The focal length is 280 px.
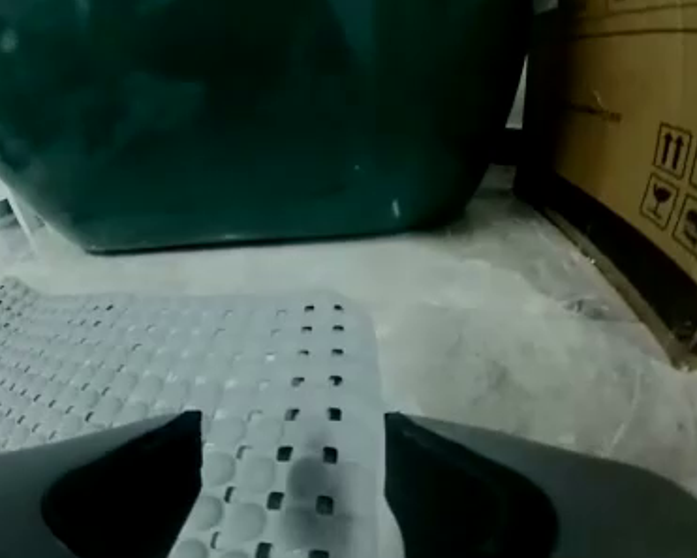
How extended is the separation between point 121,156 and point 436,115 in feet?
1.176

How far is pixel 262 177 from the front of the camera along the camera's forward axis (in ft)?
0.963

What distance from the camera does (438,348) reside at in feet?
0.745

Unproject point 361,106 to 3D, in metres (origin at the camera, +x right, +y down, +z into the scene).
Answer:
(0.018, -0.166, 0.252)

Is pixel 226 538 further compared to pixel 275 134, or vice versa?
pixel 275 134

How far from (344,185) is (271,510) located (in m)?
0.303

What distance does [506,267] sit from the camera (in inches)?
12.62

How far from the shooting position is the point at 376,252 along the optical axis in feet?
1.158

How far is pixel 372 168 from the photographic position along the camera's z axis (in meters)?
0.306

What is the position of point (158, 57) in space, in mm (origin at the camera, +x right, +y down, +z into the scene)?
(-165, -210, 183)

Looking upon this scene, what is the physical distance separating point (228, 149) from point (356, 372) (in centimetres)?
25.1

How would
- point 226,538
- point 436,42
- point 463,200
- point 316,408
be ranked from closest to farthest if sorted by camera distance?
point 226,538
point 316,408
point 436,42
point 463,200

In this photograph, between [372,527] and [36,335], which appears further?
[36,335]

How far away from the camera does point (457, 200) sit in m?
0.383

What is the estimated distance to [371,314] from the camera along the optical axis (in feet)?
0.861

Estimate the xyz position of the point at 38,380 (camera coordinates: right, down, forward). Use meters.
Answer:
(-0.295, 0.104, 0.165)

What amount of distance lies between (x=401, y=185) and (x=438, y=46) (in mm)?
152

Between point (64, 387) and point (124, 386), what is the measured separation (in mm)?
71

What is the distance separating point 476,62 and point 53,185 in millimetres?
561

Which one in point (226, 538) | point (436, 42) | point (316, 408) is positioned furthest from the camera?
point (436, 42)

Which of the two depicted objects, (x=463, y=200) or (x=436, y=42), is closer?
(x=436, y=42)

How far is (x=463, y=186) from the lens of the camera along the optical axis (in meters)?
0.370

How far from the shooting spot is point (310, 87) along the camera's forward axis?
0.757 ft
